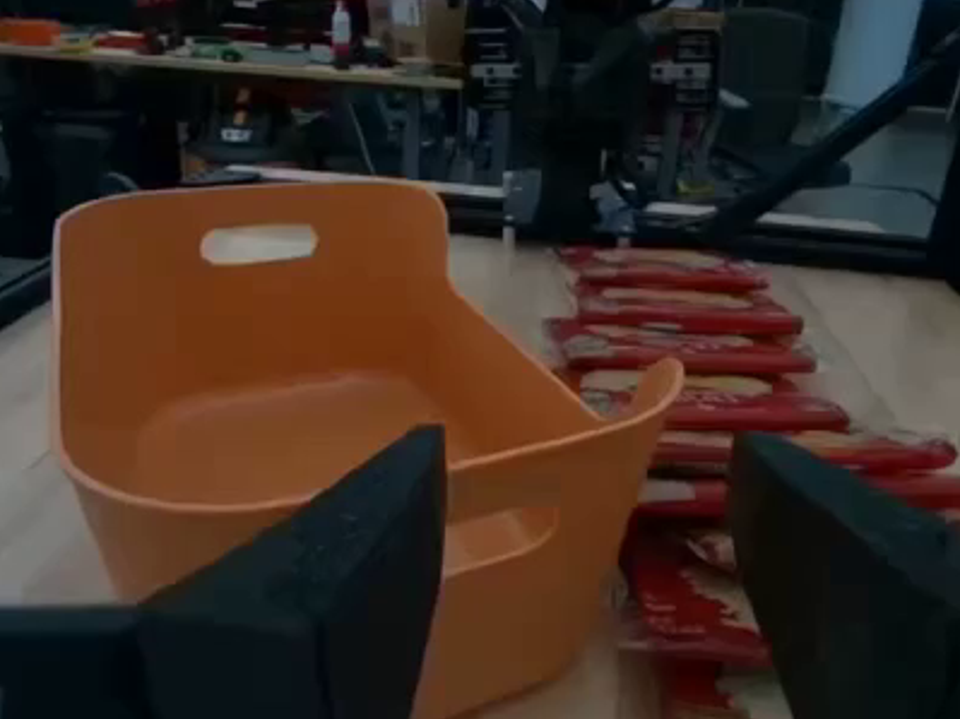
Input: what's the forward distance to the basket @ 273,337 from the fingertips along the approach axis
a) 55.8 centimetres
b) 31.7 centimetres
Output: b
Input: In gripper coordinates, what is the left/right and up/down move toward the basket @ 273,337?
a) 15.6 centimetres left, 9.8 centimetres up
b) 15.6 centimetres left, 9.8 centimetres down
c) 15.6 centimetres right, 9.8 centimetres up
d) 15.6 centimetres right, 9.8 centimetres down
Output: b
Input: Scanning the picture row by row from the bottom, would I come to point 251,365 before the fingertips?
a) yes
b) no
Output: b
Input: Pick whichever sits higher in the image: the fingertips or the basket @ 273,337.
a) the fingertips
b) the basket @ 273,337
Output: b
